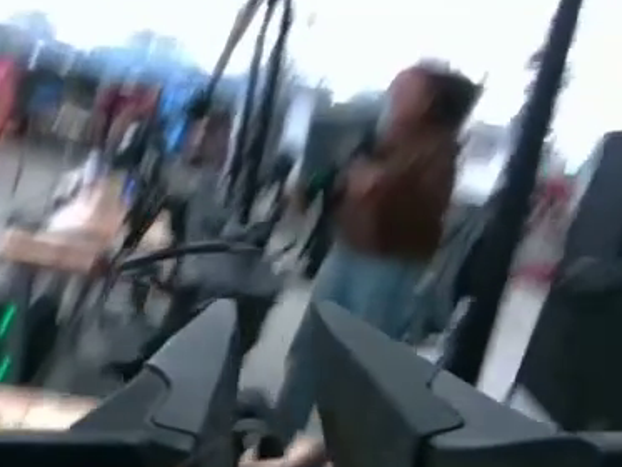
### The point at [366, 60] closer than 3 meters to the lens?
Nope.

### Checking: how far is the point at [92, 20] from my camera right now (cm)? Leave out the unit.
446.0

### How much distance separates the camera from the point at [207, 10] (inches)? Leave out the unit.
177.5

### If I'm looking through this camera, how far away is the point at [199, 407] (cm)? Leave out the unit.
6.2

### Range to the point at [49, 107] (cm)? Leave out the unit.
462.2

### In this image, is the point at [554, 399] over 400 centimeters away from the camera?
Nope.

